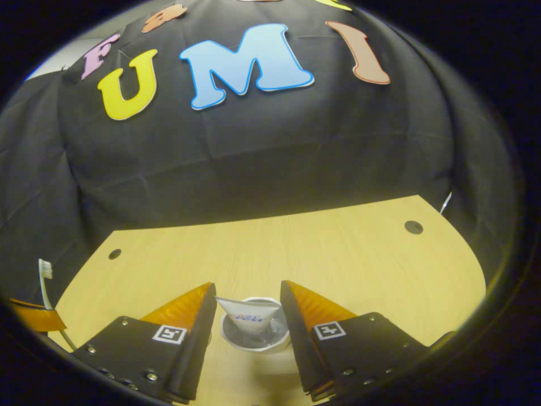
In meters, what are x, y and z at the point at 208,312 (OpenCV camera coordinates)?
(-0.042, 0.090, 0.103)

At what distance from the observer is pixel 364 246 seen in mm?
354

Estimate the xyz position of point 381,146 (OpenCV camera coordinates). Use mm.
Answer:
(341, -192, 448)

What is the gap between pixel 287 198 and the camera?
0.535 metres

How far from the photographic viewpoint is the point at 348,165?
0.482m

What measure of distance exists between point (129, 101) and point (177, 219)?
53.2 centimetres

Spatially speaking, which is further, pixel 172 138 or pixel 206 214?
pixel 206 214

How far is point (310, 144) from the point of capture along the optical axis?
0.460m

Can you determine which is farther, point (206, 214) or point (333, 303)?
point (206, 214)

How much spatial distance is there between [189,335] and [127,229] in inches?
32.54

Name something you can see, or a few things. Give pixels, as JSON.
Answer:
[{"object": "white squeeze-tube toothpaste", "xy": [249, 318]}, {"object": "white cylindrical cup", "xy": [256, 343]}]

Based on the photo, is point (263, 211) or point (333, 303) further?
point (263, 211)

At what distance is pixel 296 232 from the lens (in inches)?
17.36

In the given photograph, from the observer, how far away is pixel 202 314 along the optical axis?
89mm

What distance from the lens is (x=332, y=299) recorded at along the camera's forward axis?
0.253 meters

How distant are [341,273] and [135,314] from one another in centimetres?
41.9

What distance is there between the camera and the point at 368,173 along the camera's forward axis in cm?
49.0

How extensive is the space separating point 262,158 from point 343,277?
386 millimetres
